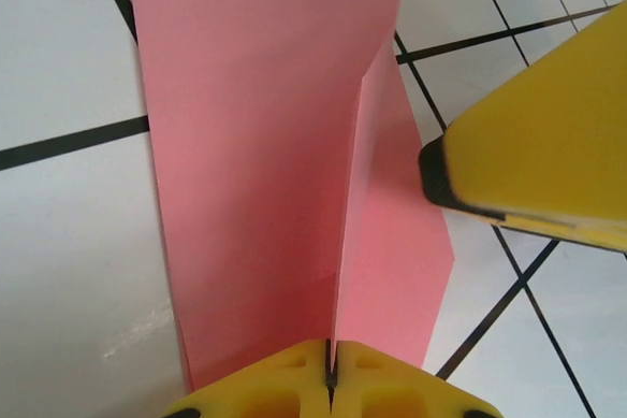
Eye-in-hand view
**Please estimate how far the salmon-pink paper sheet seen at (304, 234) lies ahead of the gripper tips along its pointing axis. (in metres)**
0.032 metres

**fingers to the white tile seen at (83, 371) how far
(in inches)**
1.9 inches

